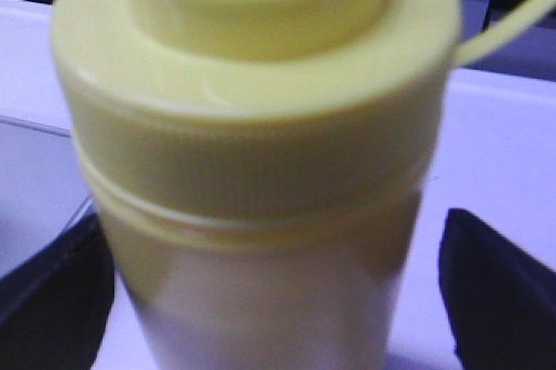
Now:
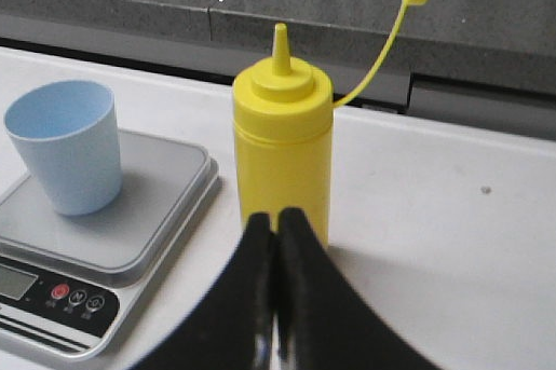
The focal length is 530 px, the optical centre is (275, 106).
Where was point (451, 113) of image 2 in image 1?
out of view
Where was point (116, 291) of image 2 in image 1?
out of view
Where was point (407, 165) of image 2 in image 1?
[499, 167]
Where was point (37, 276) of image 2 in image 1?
out of view
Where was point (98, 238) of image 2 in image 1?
out of view
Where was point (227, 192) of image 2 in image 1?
hidden
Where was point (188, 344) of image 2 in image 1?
on the gripper
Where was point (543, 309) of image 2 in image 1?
out of view
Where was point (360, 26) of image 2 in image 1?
out of view
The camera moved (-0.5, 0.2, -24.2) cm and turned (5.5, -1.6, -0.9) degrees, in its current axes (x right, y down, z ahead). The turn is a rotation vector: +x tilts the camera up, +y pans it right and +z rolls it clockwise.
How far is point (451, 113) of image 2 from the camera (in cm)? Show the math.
Match in image 1: out of view, so can't triangulate
Depth by eye: about 56.8 cm
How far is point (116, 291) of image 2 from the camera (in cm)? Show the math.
Match in image 1: out of view, so can't triangulate
Depth by eye: about 37.1 cm
